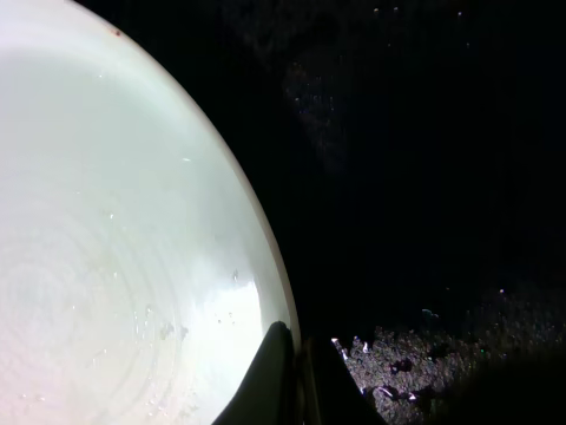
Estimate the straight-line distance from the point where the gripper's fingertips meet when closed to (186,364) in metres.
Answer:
0.036

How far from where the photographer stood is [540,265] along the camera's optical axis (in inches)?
3.38

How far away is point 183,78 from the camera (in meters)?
0.099

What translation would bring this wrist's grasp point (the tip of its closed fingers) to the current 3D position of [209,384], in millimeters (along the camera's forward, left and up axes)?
(18, 23, -16)

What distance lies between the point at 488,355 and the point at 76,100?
0.128m

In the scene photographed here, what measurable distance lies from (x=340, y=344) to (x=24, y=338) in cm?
10.1

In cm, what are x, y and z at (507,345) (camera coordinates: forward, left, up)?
(9.1, -5.4, -3.2)

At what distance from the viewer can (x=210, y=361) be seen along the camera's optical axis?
112 millimetres

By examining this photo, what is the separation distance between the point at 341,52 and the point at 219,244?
0.057 m

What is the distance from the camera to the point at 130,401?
11.8 cm

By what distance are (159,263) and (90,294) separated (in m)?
0.027

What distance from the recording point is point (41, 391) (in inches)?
4.85

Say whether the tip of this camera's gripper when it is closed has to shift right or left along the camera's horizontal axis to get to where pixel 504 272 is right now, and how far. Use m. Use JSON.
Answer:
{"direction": "right", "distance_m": 0.051}

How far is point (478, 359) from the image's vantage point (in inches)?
3.69

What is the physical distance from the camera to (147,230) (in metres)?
0.109

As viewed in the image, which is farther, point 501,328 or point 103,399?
point 103,399

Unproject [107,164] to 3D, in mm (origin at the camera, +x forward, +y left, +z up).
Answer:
(108, 49, 13)

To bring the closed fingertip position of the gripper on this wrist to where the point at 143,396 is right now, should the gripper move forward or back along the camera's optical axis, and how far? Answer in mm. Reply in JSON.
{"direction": "forward", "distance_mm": 22}

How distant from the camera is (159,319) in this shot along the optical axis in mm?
112

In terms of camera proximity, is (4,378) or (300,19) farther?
(4,378)

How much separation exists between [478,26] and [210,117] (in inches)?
2.56

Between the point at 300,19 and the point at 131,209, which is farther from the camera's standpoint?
the point at 131,209

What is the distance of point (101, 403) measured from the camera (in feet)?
0.394

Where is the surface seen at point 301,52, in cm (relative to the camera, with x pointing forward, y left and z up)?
(9.0, -0.4, 3.8)

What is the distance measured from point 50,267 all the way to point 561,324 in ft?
0.459
